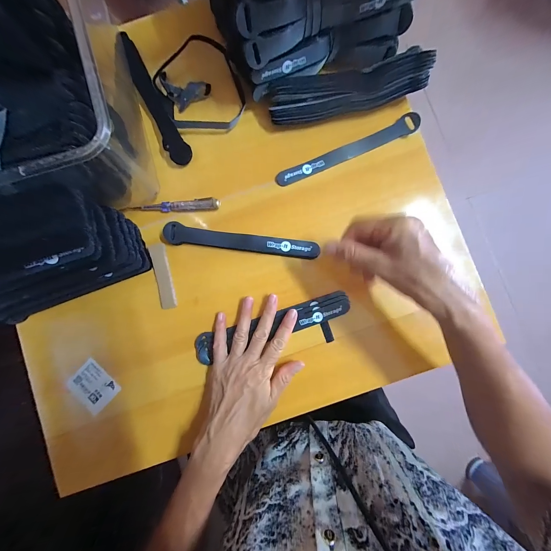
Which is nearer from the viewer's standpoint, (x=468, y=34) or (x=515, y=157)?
(x=468, y=34)

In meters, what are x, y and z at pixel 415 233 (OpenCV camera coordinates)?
(0.123, -0.036, 0.213)

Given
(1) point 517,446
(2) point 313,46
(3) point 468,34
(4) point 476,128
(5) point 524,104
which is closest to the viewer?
(1) point 517,446

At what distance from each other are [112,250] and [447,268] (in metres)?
0.327

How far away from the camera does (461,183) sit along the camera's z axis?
126.0 centimetres

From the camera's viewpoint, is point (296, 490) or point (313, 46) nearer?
point (296, 490)

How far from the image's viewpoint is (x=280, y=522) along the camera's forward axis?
0.233m

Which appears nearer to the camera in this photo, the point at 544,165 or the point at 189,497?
the point at 189,497

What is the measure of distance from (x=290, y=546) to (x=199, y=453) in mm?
114

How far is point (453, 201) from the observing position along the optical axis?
1.299 m

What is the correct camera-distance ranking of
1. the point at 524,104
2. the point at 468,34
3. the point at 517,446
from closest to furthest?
1. the point at 517,446
2. the point at 468,34
3. the point at 524,104

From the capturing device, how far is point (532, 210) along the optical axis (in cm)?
113.9

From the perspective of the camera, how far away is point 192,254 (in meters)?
0.326

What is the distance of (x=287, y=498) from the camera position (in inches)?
9.94

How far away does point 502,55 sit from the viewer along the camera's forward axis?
3.145 ft

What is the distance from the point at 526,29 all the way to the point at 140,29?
1337mm

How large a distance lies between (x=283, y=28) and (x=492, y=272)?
4.791 ft

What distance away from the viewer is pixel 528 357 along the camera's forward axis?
113.0 centimetres

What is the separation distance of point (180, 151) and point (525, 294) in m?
1.562

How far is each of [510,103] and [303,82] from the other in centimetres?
132.4

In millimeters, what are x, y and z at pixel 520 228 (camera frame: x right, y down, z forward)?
(1177, -225, 1171)

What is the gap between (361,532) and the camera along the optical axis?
210 mm

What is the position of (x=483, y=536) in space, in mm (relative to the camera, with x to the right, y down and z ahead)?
(153, 192, 179)
